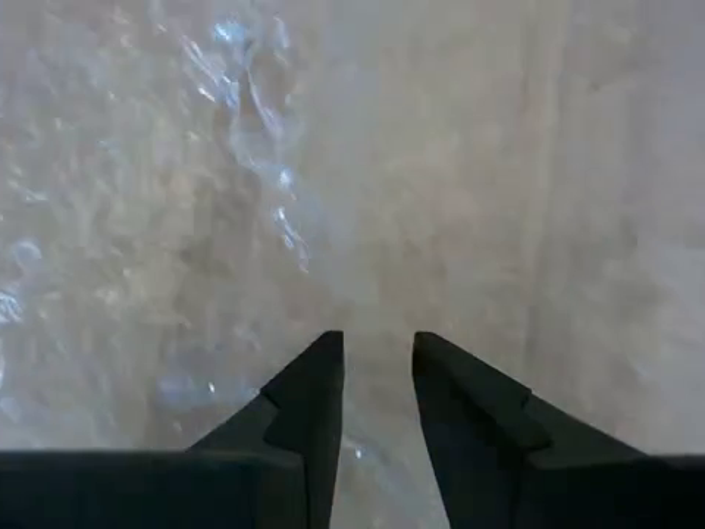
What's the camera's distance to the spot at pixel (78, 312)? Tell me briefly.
It's roughly 11.0 cm from the lens.

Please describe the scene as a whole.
Two dark gripper fingers extend upward from the bottom edge of the view, with a gap between them. Beyond them is a blurry, mottled beige expanse, and shiny, crinkled, transparent material resembling plastic film is visible, chiefly on the left. No other distinct objects are apparent.

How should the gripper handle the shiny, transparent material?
It should pinch a raised fold gently and lift slowly, so as to avoid tearing the material.

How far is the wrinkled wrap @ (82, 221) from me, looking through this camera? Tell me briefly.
About 11.2 cm from the camera.

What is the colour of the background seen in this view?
Mottled beige and greyish-brown.

